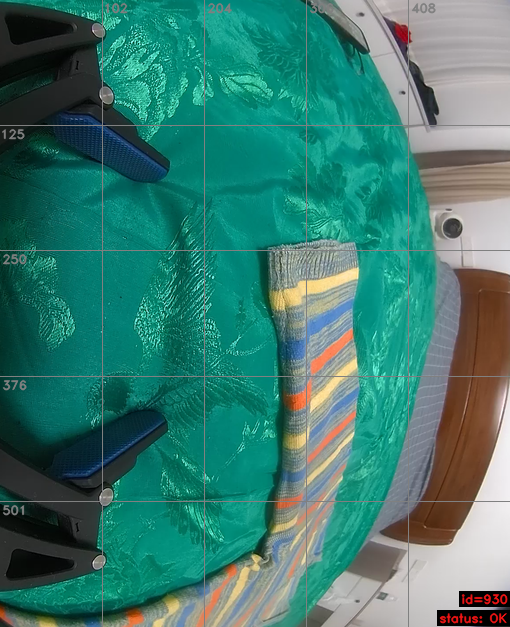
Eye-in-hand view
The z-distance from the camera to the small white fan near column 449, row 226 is 58.6 inches.
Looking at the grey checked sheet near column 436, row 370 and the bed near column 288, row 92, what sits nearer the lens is the bed.
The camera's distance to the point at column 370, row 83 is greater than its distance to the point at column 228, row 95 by 6.9 inches.
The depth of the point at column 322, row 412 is 7.2 inches.
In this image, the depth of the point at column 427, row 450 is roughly 44.0 inches.
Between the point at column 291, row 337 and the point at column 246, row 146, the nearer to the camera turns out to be the point at column 246, row 146.
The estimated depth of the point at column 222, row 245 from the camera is 4.2 inches.
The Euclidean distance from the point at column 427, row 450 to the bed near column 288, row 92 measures 63.5 inches.
